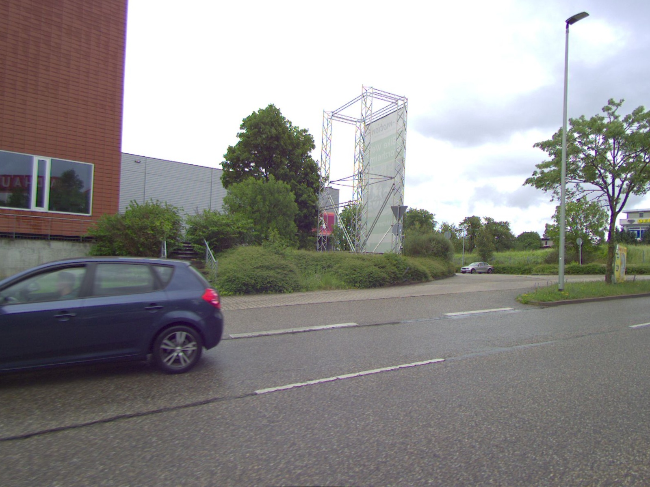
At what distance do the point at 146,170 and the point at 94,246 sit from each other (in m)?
33.2

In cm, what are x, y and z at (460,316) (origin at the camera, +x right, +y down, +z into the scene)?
(335, 175, 1002)

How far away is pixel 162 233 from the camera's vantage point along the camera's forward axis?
16.2 m

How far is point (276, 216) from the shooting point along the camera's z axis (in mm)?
21320

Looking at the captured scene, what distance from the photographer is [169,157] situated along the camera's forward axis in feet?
162

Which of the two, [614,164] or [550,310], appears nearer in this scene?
[550,310]

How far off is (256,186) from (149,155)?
3264cm

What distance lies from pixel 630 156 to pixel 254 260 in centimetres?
1991

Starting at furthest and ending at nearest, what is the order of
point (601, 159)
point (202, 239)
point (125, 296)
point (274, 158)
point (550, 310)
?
point (274, 158)
point (601, 159)
point (202, 239)
point (550, 310)
point (125, 296)

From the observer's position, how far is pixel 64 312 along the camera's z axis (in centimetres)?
453

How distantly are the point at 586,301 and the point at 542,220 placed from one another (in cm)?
3028

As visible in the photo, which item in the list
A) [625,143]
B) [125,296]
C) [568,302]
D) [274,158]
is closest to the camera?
[125,296]

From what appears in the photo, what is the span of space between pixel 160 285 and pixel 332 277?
11.0m

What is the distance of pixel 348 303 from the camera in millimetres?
11431

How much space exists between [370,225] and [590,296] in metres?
12.7

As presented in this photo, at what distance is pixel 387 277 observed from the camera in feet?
56.5

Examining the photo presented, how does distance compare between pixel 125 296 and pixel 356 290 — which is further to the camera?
pixel 356 290

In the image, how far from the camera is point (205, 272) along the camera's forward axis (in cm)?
664

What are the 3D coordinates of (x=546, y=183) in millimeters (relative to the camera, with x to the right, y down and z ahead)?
(11005, -2895, 20239)

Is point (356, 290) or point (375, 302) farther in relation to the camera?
point (356, 290)

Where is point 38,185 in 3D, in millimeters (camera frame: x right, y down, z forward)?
(-16803, -3265, 23094)

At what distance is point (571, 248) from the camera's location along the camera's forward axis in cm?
3777

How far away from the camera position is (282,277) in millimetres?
14169
